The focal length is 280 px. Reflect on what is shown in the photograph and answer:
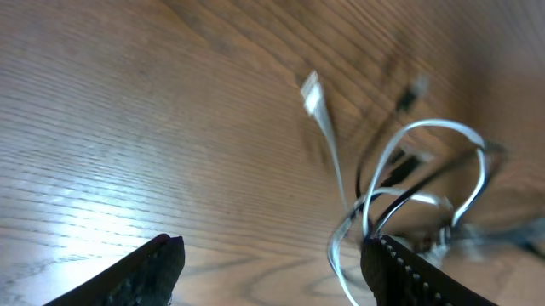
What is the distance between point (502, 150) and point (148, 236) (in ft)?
1.854

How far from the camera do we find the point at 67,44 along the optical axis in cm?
17.0

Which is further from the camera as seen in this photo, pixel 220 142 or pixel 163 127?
pixel 220 142

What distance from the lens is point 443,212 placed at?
1.488 feet

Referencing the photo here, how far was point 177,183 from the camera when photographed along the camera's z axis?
233mm

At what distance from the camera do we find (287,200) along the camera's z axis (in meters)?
0.293

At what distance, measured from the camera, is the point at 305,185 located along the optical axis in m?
0.297

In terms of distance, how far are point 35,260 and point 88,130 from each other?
0.108 m

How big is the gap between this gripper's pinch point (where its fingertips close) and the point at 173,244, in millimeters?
34

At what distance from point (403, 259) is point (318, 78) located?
20.9 centimetres

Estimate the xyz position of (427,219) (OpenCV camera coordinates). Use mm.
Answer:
(243, 106, 438)

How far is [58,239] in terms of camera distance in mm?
205

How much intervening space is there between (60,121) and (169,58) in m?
0.083

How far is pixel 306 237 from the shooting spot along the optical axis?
1.069 ft

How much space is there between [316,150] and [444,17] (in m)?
0.211

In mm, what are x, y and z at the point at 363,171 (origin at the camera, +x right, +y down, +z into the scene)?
(106, 21, 330)

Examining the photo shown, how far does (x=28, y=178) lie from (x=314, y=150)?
23.2cm

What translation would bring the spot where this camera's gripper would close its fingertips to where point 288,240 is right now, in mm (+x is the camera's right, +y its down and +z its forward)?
(16, 64, 218)

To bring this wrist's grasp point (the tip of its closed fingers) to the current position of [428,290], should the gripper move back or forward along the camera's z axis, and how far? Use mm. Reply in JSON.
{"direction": "back", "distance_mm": 31}

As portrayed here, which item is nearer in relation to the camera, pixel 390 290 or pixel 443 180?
pixel 390 290

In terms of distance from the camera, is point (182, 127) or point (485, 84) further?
point (485, 84)

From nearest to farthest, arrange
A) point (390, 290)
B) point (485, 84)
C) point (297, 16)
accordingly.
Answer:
point (390, 290)
point (297, 16)
point (485, 84)

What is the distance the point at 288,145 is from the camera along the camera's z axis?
0.270 m

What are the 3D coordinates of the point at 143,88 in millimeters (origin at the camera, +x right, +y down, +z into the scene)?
(-94, -46, 197)

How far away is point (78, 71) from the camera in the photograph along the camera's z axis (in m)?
0.177

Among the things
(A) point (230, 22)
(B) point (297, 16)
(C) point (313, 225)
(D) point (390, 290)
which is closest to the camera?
(D) point (390, 290)

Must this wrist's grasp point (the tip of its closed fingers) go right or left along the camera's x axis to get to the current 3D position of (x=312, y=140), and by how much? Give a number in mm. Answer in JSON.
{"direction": "right", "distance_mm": 39}
